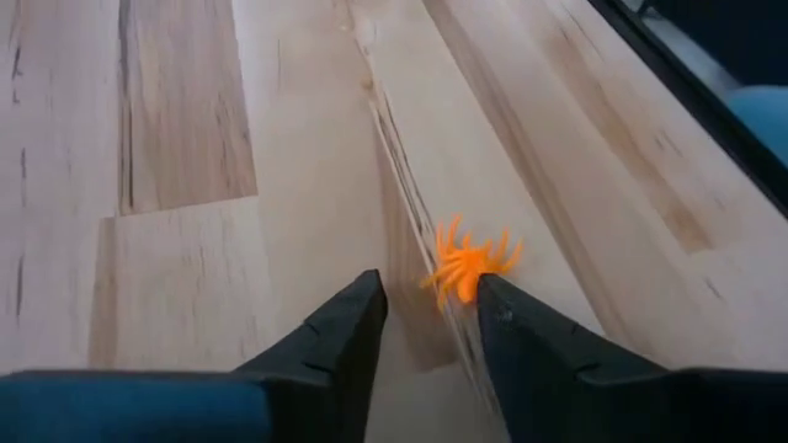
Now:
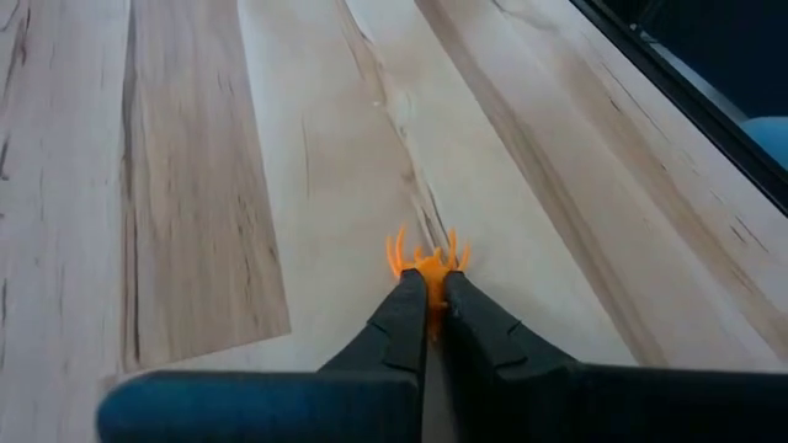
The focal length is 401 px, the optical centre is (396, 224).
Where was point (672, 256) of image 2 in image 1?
[578, 135]
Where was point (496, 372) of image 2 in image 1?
on the gripper
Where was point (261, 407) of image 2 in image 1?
on the gripper
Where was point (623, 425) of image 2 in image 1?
on the gripper
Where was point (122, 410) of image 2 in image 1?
on the gripper
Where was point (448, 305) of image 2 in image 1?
on the gripper
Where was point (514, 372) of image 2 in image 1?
on the gripper
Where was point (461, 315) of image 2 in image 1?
on the gripper
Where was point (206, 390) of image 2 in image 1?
on the gripper
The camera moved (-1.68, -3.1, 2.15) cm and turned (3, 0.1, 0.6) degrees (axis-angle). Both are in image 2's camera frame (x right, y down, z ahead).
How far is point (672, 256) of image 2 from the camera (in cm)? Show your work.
Match in image 1: (578, 135)
Lens distortion: small
With the camera's turn undone = (578, 135) rotated by (-3, -0.1, -0.6) degrees = (574, 155)
Shift in y = 155 - 256 = -101 px
Pixels from centre = 155 - 224 = -69 px
Depth = (focal length * move down - pixels from centre * move ahead) / shift = (401 * (-3.1) - (-69) * 2.15) / (-101) = (-1243.1 - (-148.35)) / (-101) = -1094.75 / (-101) = 10.8 cm
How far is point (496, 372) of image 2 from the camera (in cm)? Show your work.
Match in image 1: it moves with the camera, so can't triangulate
Depth by eye: about 5.9 cm
